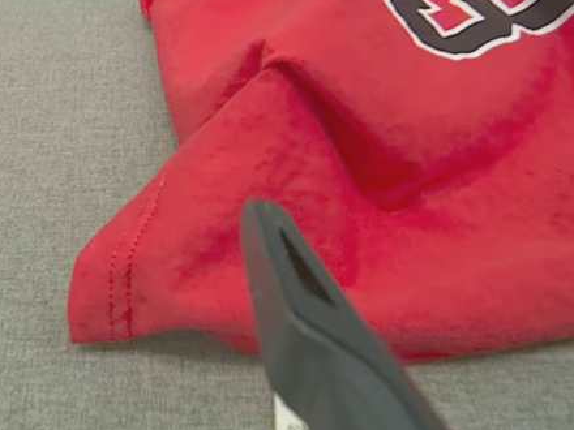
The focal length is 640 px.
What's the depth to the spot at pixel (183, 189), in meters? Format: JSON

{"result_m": 0.176}

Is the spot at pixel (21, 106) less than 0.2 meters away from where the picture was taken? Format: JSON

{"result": false}

